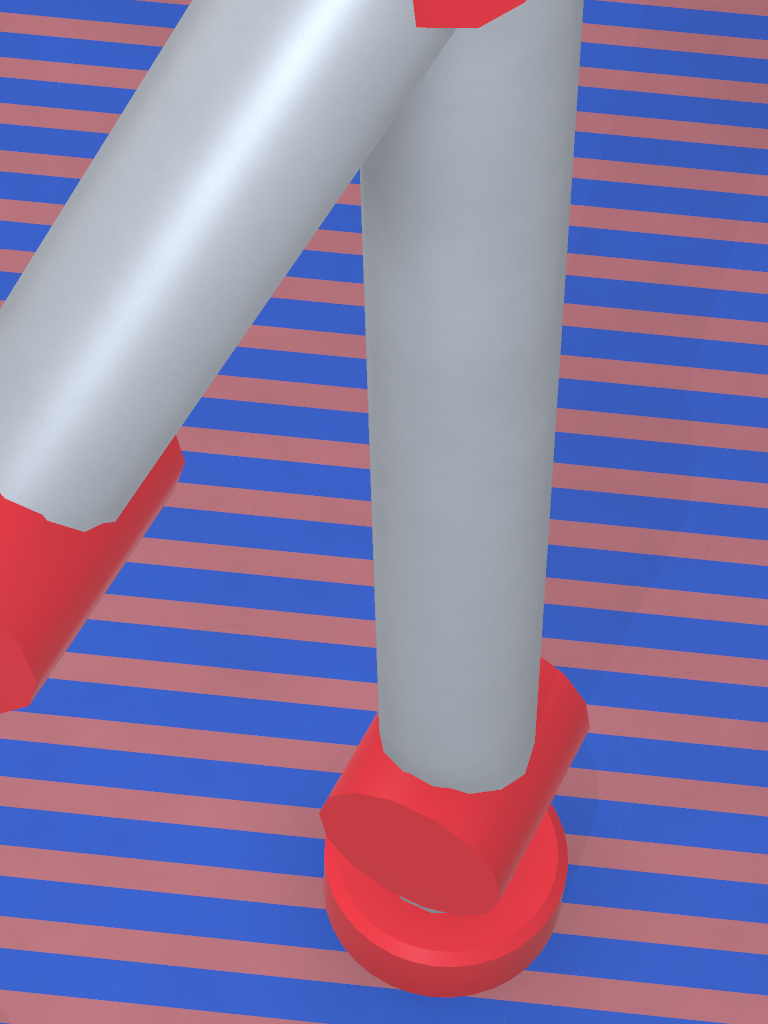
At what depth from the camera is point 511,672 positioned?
76.1 centimetres

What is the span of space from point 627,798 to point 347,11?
1.625ft

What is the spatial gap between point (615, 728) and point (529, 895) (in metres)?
0.103

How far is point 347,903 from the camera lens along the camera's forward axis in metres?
0.889

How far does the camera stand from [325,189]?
21.67 inches

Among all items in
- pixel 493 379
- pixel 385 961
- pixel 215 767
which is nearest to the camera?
pixel 493 379

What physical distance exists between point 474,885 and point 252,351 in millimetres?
321

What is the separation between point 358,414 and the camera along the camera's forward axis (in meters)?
1.052

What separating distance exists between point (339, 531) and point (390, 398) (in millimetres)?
364

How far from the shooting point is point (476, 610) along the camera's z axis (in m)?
0.724

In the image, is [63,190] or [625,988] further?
[63,190]

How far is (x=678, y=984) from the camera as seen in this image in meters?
0.912

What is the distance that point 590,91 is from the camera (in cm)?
116.0

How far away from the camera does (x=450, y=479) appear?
67.2 cm

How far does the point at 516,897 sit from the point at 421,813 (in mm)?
102

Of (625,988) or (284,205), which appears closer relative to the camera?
(284,205)

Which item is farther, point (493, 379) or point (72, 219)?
point (493, 379)

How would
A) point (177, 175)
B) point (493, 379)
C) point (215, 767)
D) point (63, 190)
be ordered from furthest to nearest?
point (63, 190), point (215, 767), point (493, 379), point (177, 175)

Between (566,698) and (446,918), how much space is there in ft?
0.327

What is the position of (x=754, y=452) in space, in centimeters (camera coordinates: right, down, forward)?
(15.6, -2.5, 104.7)

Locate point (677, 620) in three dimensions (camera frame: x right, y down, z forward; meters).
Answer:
(0.118, 0.043, 0.999)

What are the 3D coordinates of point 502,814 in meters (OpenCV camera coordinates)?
(0.039, 0.099, 0.817)

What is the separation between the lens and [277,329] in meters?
1.076
